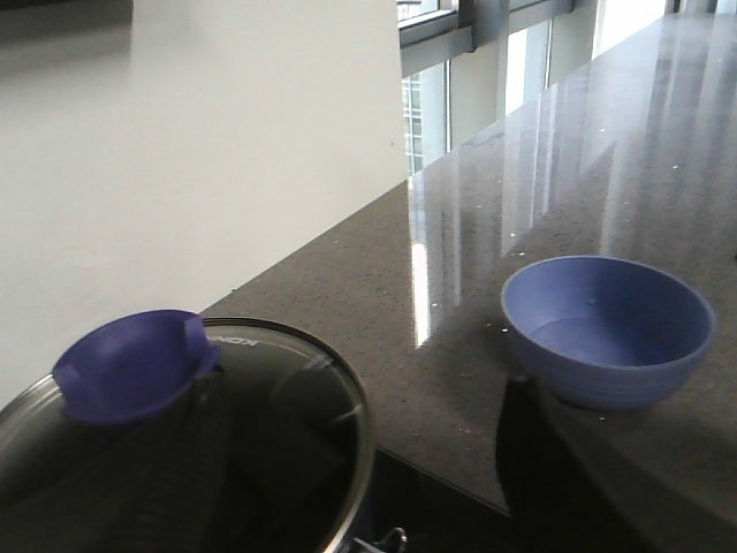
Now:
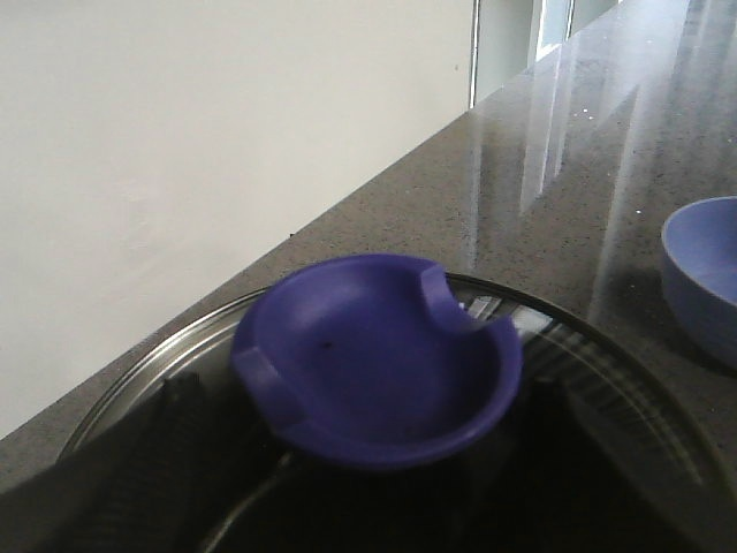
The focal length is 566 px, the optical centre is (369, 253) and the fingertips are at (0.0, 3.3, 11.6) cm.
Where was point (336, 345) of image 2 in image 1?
[129, 366]
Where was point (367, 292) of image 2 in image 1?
[151, 334]
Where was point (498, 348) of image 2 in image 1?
[203, 363]
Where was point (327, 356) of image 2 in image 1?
[121, 372]
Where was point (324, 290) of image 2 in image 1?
[122, 334]
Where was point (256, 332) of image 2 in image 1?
[71, 357]
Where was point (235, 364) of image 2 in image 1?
[57, 375]
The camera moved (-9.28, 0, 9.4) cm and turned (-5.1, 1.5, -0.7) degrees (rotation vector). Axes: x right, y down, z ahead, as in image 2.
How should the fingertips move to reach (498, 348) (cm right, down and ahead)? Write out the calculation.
In image 1: (203, 363)
Lens distortion: small
Without the rotation = (203, 363) rotated by (5.1, -1.5, 0.7) degrees = (188, 310)
Parallax in x = 188 - 498 = -310 px
Pixels from centre = 188 - 369 = -181 px
Depth = (focal length · move right - pixels from centre · move ahead) / parallax = (566 · (-9.28) - (-181) · 9.4) / (-310) = (-5252.48 - (-1701.4)) / (-310) = -3551.08 / (-310) = 11.5 cm
Right of the camera = (x - centre x) · depth / focal length = (498 - 369) · 11.5 / 566 = 2.6 cm
Down from the camera = (y - centre y) · depth / focal length = (348 - 253) · 11.5 / 566 = 1.9 cm
Offset = (right, down, depth) - fingertips = (2.6, 1.9, 11.5) - (0.0, 3.3, 11.6) = (2.6, -1.4, -0.1) cm
Would closing now pinch that exact spot? maybe
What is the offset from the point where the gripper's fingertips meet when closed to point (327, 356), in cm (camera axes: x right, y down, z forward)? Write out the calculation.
In image 1: (121, 372)
Lens distortion: small
Without the rotation = (121, 372) rotated by (5.1, -1.5, 0.7) degrees = (106, 318)
Parallax in x = 106 - 327 = -221 px
Pixels from centre = 106 - 369 = -263 px
Depth = (focal length · move right - pixels from centre · move ahead) / parallax = (566 · (-9.28) - (-263) · 9.4) / (-221) = (-5252.48 - (-2472.2)) / (-221) = -2780.28 / (-221) = 12.6 cm
Right of the camera = (x - centre x) · depth / focal length = (327 - 369) · 12.6 / 566 = -0.9 cm
Down from the camera = (y - centre y) · depth / focal length = (356 - 253) · 12.6 / 566 = 2.3 cm
Offset = (right, down, depth) - fingertips = (-0.9, 2.3, 12.6) - (0.0, 3.3, 11.6) = (-0.9, -1.0, 1.0) cm
Would closing now pinch that exact spot? maybe
